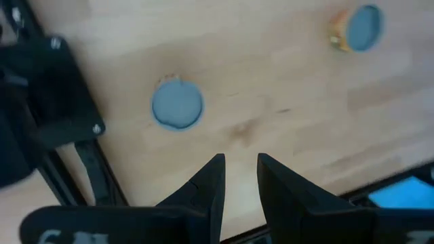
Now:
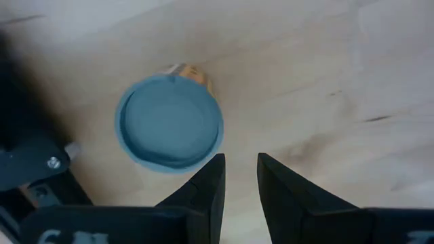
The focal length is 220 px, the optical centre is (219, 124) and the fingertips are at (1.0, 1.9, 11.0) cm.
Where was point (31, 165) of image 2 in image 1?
[82, 129]
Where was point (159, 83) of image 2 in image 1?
[172, 83]
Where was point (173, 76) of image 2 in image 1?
[179, 81]
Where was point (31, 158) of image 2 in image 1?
[83, 125]
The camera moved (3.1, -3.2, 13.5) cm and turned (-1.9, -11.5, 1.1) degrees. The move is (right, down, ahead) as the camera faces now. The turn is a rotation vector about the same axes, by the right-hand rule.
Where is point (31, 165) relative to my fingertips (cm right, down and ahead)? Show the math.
In image 1: (82, 129)
Lens distortion: small
Corrected for the turn = (82, 129) rotated by (1.9, 11.5, -1.1) degrees = (137, 124)
Parallax in x = 137 − 31 = 106 px
Pixels from centre = 137 − 219 = -82 px
Depth = (focal length × move right − pixels from centre × move ahead) / parallax = (220 × 3.1 − (-82) × 13.5) / 106 = (682 − (-1107)) / 106 = 1789 / 106 = 16.9 cm
Right of the camera ≈ -14.6 cm
Down from the camera ≈ 3.2 cm
From the fingertips = (right, down, depth) − fingertips = (-14.6, 3.2, 16.9) − (1.0, 1.9, 11.0) = (-15.6, 1.3, 5.9) cm
Between the fingers? no
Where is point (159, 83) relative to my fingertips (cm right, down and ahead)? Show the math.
In image 1: (172, 83)
Lens distortion: small
Corrected for the turn = (172, 83) rotated by (1.9, 11.5, -1.1) degrees = (216, 77)
Parallax in x = 216 − 159 = 57 px
Pixels from centre = 216 − 219 = -3 px
Depth = (focal length × move right − pixels from centre × move ahead) / parallax = (220 × 3.1 − (-3) × 13.5) / 57 = (682 − (-40.5)) / 57 = 722.5 / 57 = 12.7 cm
Right of the camera = (x − centre x) × depth / focal length = (159 − 219) × 12.7 / 220 = -3.5 cm
Down from the camera = (y − centre y) × depth / focal length = (83 − 124) × 12.7 / 220 = -2.4 cm
From the fingertips = (right, down, depth) − fingertips = (-3.5, -2.4, 12.7) − (1.0, 1.9, 11.0) = (-4.5, -4.3, 1.7) cm
Between the fingers? no
